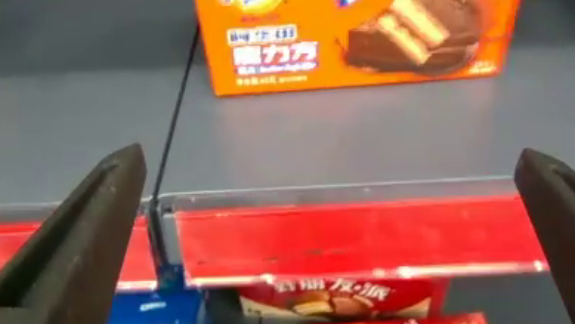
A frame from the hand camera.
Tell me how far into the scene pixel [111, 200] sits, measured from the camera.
103 millimeters, roughly.
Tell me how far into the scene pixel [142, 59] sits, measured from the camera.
359 millimeters, roughly.
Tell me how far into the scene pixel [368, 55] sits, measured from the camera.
311 millimeters, roughly.
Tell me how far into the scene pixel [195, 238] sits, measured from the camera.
256 millimeters, roughly.
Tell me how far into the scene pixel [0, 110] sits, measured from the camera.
325 millimeters, roughly.
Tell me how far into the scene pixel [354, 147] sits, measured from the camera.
280 millimeters, roughly.
